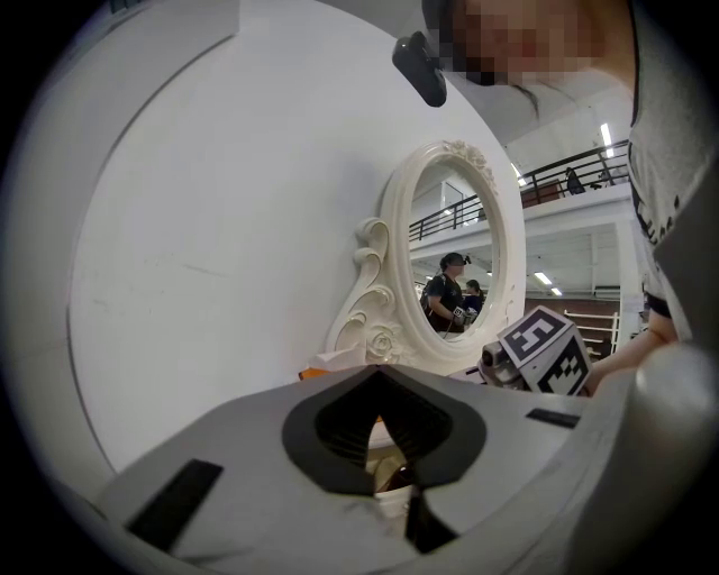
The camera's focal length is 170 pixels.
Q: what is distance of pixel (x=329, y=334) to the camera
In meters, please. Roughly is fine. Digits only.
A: 0.29
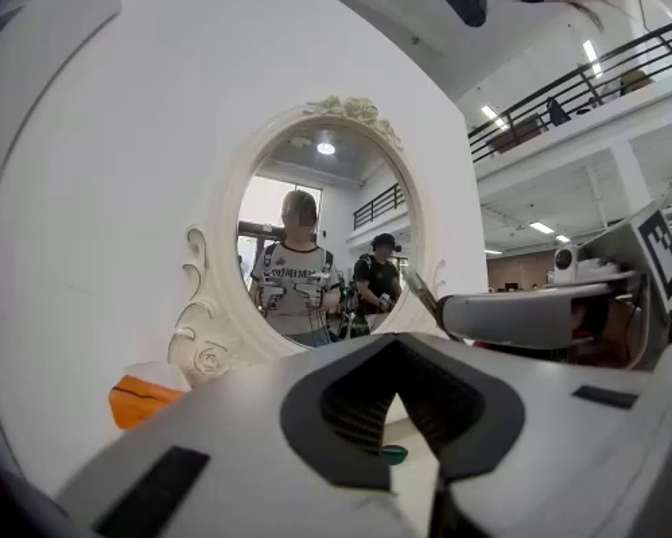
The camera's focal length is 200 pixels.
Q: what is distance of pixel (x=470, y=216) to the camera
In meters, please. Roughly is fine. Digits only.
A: 0.63
